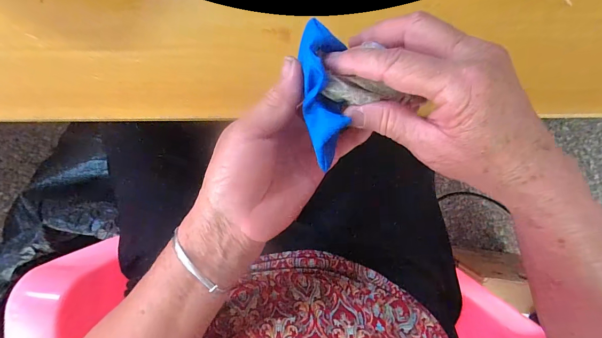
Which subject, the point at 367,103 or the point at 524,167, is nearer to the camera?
the point at 524,167

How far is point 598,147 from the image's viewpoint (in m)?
0.791

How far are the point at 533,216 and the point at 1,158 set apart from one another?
1132 mm

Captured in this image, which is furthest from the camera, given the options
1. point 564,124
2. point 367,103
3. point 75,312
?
point 564,124

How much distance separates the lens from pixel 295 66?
19.9 cm

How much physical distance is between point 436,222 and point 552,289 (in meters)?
0.164

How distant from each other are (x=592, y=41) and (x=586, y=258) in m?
0.212

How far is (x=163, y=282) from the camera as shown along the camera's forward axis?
213 mm

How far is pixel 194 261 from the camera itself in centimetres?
20.9

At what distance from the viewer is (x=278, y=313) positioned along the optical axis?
0.282 metres

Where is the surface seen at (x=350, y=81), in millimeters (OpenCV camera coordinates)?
(32, -56, 202)

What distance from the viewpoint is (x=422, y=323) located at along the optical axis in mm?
311

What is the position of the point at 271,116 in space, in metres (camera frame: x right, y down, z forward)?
(-0.018, -0.033, 0.197)

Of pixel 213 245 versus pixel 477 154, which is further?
pixel 213 245

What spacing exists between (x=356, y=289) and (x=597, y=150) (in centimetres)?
85.9

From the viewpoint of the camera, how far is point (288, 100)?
198 millimetres

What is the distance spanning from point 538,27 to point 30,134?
1.028 meters

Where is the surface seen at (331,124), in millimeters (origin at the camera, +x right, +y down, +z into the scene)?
(20, -28, 200)

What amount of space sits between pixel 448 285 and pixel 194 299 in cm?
28.9

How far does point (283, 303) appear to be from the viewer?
29.0 centimetres

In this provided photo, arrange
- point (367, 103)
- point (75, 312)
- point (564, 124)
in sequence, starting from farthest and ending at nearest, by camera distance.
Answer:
point (564, 124)
point (75, 312)
point (367, 103)

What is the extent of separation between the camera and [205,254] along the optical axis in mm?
209

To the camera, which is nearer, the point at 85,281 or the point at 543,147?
the point at 543,147
